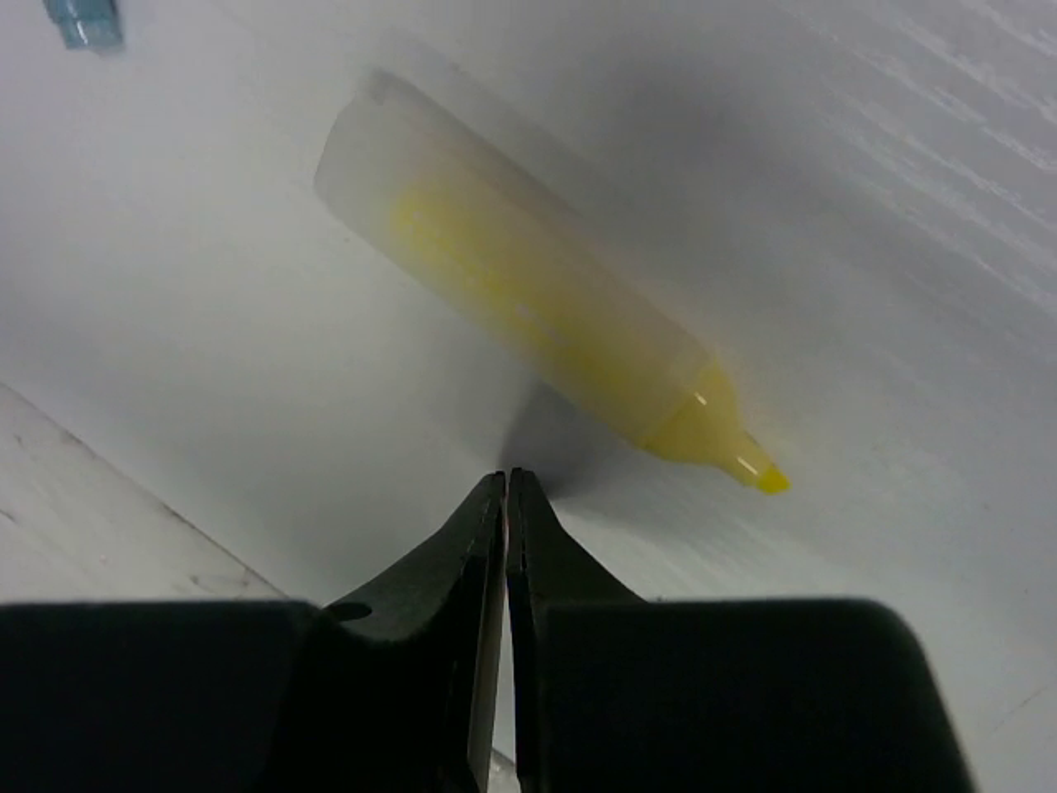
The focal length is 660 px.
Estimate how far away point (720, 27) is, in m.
0.097
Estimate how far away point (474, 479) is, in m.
0.159
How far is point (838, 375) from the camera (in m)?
0.113
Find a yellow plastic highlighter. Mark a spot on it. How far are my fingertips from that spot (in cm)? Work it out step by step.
Where the fingertips would meet: at (508, 485), depth ~ 14.9 cm
Yellow plastic highlighter: at (405, 174), depth ~ 12.7 cm
Ahead = object depth - fingertip depth = 12.7 - 14.9 = -2.2 cm
Right of the fingertips ~ -2.0 cm
Down from the fingertips ~ -6.4 cm
Total distance = sqrt(ahead**2 + right**2 + down**2) = sqrt((-2.2)**2 + (-2.0)**2 + (-6.4)**2) = 7.1 cm
